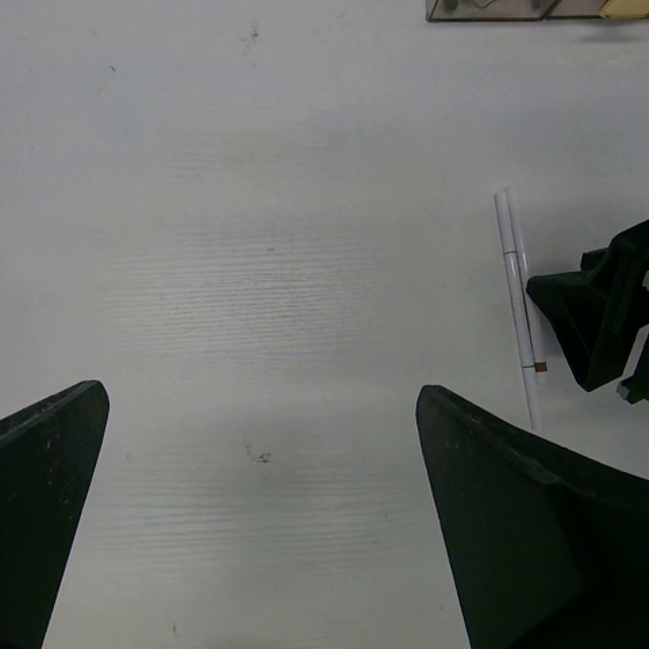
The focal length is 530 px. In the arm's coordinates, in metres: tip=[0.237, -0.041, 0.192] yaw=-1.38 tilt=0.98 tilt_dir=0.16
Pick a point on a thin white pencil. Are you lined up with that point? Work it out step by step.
Thin white pencil: pixel (505, 219)
Where the gripper would land if lowered straight down: (260, 388)
Offset right in the image: about 0.155 m
Offset up in the image: about 0.108 m
Image right, in the arm's axes = (cos(yaw), sin(yaw)) = (cos(-1.38), sin(-1.38)) = (0.190, -0.982)
Image up, in the arm's axes = (-sin(yaw), cos(yaw)) = (0.982, 0.190)
Move = offset right * image right + offset up * image up = 0.155 * (0.190, -0.982) + 0.108 * (0.982, 0.190) = (0.136, -0.132) m
New position = tip + move = (0.237, -0.041) + (0.136, -0.132) = (0.373, -0.173) m
Length of the move = sqrt(0.136^2 + (-0.132)^2) = 0.190 m
Lined up (within 0.02 m)? 0.190 >= 0.02, so no
